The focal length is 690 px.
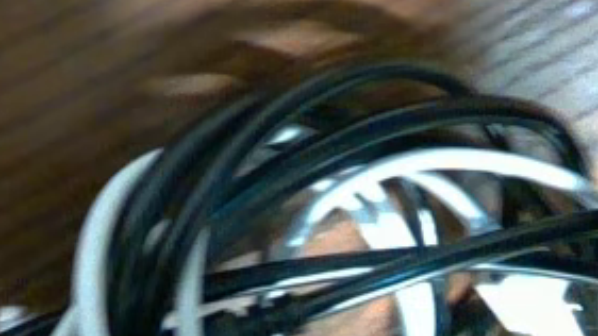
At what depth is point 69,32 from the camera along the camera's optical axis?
0.088 metres

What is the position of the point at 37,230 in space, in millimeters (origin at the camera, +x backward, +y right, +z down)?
(-91, -36, 9)

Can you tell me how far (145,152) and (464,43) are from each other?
0.063m

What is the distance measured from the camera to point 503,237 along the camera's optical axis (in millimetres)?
113

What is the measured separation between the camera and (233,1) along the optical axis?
10.1cm

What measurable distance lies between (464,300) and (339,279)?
4.7 cm

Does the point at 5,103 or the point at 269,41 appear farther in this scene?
the point at 269,41

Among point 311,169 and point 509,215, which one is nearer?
point 311,169

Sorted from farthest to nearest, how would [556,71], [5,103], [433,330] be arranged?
1. [556,71]
2. [433,330]
3. [5,103]

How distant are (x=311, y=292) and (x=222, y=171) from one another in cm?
2.4

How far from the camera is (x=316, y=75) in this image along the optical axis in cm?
10.4

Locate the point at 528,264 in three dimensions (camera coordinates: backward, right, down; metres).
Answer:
(-0.119, 0.036, 0.016)

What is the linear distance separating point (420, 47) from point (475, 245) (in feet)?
0.118

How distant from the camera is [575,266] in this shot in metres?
0.122

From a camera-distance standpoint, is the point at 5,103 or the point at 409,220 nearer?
the point at 5,103

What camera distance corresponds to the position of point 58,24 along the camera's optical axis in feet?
0.284

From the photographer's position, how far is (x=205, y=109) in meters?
0.103

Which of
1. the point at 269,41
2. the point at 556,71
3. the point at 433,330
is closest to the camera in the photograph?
the point at 269,41

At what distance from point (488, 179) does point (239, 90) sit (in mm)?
49

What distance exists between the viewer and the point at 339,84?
0.349ft

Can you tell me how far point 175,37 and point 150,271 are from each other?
0.033 m

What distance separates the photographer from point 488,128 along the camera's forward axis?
4.90 inches

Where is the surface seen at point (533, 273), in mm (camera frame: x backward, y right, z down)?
(-120, 37, 17)
